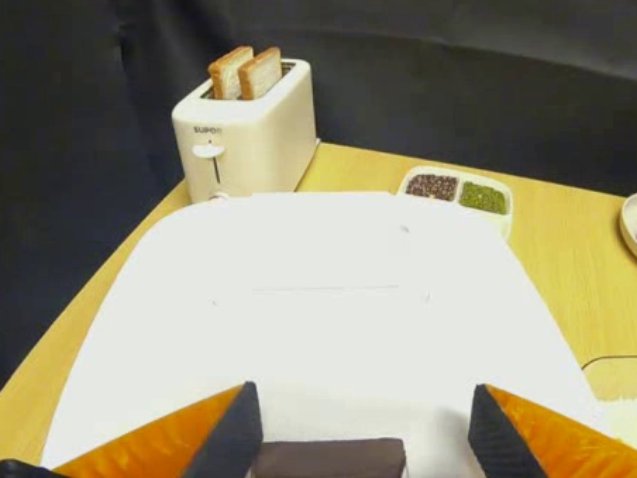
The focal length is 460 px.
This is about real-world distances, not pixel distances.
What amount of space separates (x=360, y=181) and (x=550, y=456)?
0.537m

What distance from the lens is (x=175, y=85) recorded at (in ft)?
2.469

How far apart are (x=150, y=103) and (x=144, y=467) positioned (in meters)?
0.816

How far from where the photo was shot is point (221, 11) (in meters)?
0.635

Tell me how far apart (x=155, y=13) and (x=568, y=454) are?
83.8 cm

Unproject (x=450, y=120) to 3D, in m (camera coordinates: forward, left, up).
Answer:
(0.690, -0.213, 0.220)

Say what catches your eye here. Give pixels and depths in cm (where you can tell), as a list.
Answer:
- desk (612, 292): 43.1 cm
- dark button (330, 463)

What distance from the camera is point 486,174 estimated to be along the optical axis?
64.5cm

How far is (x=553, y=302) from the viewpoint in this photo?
428 mm

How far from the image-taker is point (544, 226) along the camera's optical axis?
531mm

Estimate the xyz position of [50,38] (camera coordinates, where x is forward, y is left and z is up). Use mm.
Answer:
(577, 460, 356)

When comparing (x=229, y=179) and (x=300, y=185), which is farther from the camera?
(x=300, y=185)

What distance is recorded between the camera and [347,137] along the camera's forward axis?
75.3cm

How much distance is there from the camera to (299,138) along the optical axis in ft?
1.918

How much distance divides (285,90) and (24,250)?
1.969 feet

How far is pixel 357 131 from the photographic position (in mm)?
742

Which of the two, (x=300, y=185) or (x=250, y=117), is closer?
(x=250, y=117)

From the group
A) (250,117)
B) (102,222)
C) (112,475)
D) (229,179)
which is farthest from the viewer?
(102,222)
